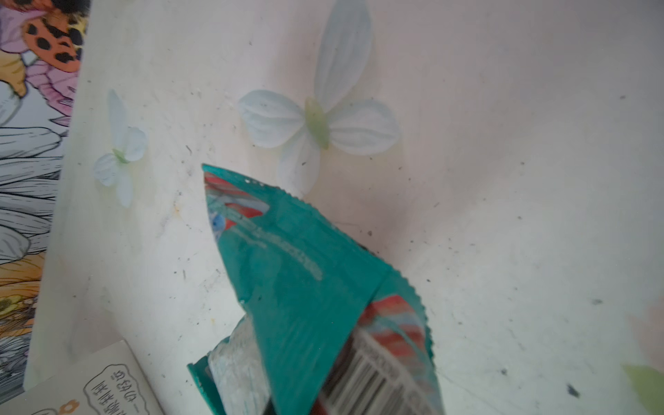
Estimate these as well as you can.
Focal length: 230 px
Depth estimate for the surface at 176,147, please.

Roughly 207 millimeters from the viewpoint.

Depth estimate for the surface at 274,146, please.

Roughly 161 millimeters from the viewpoint.

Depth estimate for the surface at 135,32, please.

Roughly 213 millimeters from the viewpoint.

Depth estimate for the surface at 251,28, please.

Roughly 158 millimeters from the viewpoint.

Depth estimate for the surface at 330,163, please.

Roughly 144 millimeters from the viewpoint.

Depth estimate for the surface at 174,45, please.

Roughly 192 millimeters from the viewpoint.

